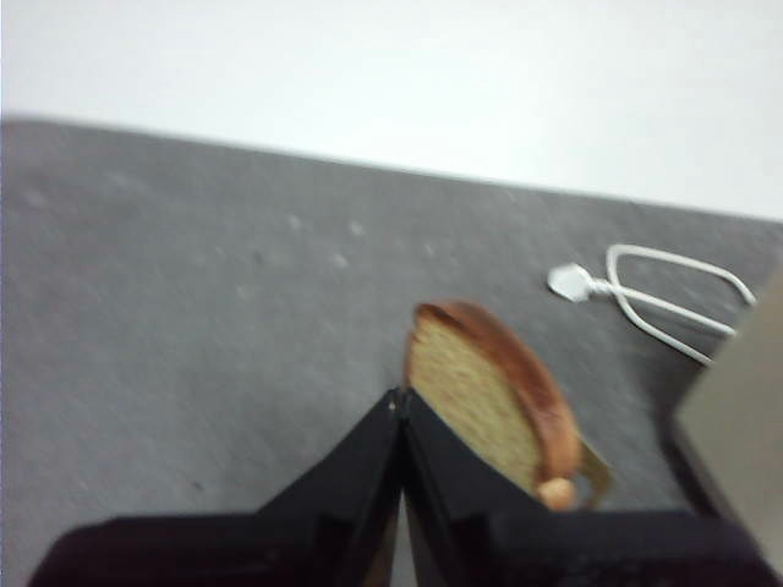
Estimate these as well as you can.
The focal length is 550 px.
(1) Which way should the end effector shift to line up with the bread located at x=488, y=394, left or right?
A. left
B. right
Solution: B
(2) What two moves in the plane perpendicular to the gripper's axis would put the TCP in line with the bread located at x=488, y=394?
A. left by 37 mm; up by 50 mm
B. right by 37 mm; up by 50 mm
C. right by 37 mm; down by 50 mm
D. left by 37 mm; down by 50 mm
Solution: C
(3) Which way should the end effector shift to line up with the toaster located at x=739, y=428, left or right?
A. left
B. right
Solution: B
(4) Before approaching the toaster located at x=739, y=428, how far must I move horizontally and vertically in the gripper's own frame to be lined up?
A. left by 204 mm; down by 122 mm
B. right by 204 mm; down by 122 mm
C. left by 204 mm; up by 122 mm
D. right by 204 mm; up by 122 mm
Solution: B
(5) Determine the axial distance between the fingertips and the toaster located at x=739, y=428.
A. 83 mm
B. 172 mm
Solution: B
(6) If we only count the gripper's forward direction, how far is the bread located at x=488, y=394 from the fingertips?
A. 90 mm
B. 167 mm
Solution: A
